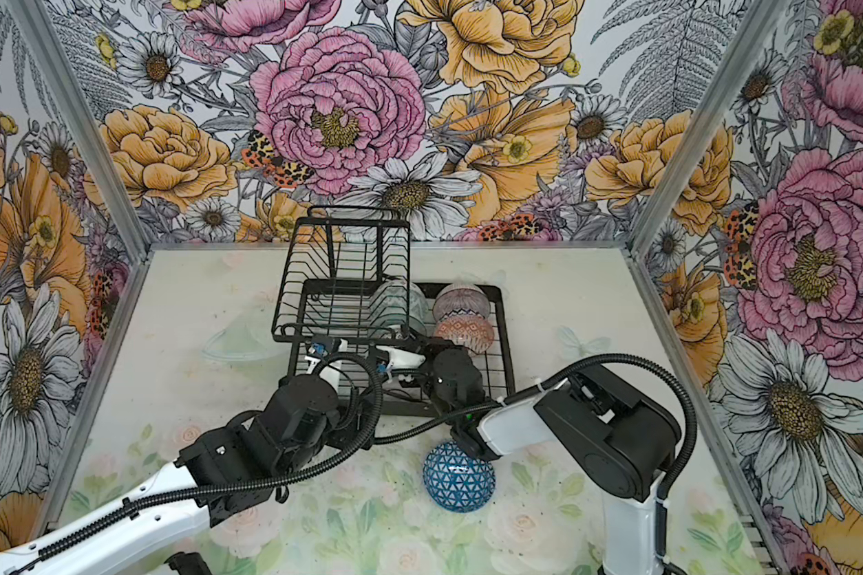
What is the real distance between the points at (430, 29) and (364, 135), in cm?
23.6
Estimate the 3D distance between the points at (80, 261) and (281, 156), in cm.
45.1
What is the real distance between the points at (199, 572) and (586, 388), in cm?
54.3
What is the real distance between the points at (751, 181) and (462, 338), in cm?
57.7
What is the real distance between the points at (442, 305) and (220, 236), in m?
0.565
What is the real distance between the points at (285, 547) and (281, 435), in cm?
37.9
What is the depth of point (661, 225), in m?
1.196
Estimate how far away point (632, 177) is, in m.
1.138
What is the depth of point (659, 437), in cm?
53.7
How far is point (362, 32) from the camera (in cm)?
90.5
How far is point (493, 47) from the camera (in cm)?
92.9
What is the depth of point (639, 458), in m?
0.519
